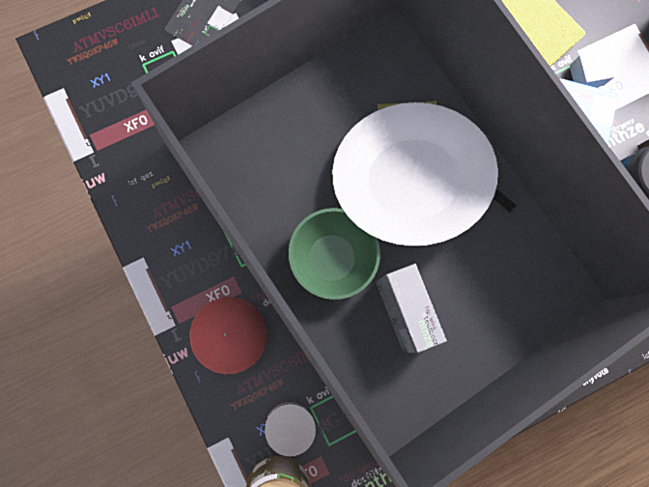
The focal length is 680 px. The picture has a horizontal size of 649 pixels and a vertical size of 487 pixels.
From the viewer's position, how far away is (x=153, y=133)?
71.5cm

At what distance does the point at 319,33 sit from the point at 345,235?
0.673ft

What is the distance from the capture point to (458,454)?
54.7 centimetres

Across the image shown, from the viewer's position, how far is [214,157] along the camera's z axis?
0.712 meters

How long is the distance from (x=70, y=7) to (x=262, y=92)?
119.9 cm

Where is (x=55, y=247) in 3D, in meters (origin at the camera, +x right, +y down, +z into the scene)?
(-0.637, 0.010, 1.602)

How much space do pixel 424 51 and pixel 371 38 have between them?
60 millimetres

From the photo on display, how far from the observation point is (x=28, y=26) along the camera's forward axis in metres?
1.677

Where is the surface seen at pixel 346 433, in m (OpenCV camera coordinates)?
(0.022, 0.191, 0.682)

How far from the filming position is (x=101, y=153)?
70.8cm

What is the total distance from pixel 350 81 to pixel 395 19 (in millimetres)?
89

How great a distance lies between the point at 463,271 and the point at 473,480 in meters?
0.431

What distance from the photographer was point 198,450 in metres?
1.556

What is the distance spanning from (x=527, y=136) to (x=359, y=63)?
19.9cm

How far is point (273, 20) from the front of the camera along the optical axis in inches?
23.26

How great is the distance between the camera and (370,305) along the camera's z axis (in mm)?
700

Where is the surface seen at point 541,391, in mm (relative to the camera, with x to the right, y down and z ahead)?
(180, 123, 563)

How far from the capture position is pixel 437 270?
0.710m
